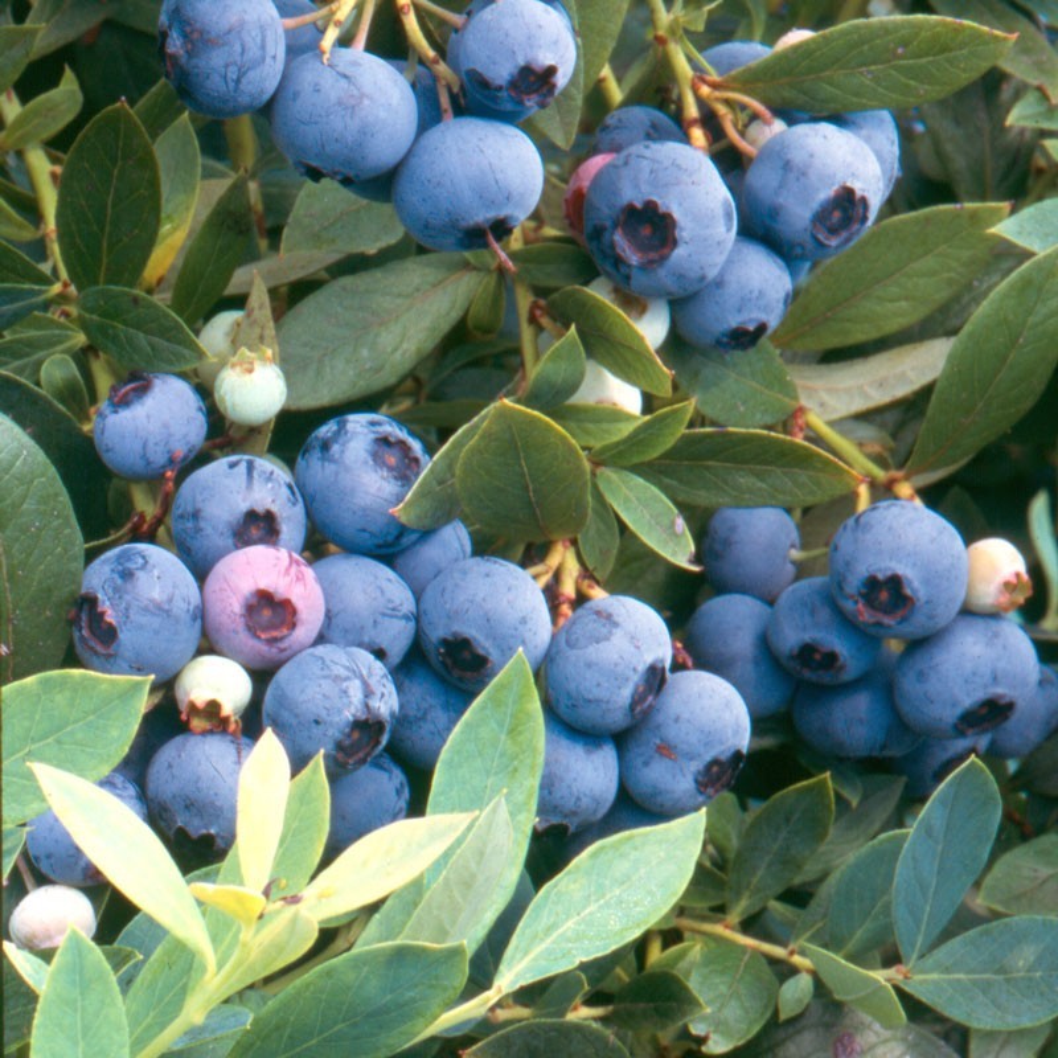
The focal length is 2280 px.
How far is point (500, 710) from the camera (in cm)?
21.9
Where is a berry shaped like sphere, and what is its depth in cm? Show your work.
Location: (659, 220)
Edges: (640, 143), (679, 296)
Size in pixels = sqrt((679 - 640)^2 + (296 - 143)^2) = 158 px
Real size: about 1.8 cm
Distance = focal length * real size / size in pixels = 2280 * 1.8 / 158 = 26.0 cm
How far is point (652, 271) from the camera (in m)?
0.263
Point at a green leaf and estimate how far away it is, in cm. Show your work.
Location: (874, 65)
Edges: (726, 86), (1009, 44)
Size in pixels = sqrt((1009 - 726)^2 + (86 - 44)^2) = 286 px
Real size: about 3.4 cm
Distance = focal length * real size / size in pixels = 2280 * 3.4 / 286 = 27.1 cm
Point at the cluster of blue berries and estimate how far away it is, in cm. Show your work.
Location: (729, 208)
Edges: (578, 237), (898, 171)
Size in pixels = sqrt((898 - 578)^2 + (237 - 171)^2) = 327 px
Real size: about 3.8 cm
Distance = focal length * real size / size in pixels = 2280 * 3.8 / 327 = 26.5 cm
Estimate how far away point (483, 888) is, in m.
0.205
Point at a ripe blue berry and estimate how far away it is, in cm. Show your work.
Location: (138, 612)
Edges: (130, 675), (146, 544)
Size in pixels = sqrt((146 - 130)^2 + (675 - 544)^2) = 132 px
Real size: about 1.4 cm
Distance = focal length * real size / size in pixels = 2280 * 1.4 / 132 = 24.2 cm
